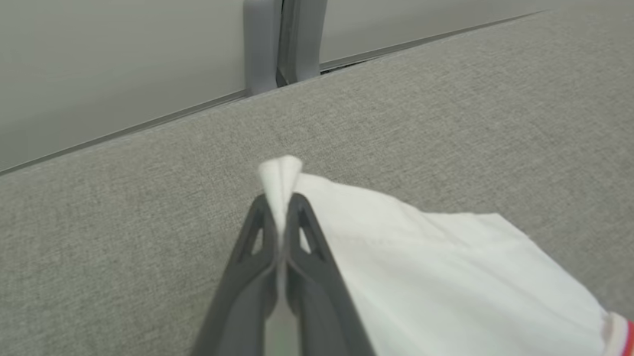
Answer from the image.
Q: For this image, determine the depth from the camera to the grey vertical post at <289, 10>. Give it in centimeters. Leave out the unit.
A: 44.6
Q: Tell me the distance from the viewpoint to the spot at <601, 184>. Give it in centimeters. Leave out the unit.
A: 17.9
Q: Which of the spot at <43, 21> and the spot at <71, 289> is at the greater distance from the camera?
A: spot at <43, 21>
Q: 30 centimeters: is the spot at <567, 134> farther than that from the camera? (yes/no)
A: No
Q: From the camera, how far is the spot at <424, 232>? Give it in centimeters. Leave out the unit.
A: 16.6
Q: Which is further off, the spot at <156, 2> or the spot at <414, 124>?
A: spot at <156, 2>
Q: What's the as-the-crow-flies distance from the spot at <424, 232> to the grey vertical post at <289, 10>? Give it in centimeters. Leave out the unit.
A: 36.7
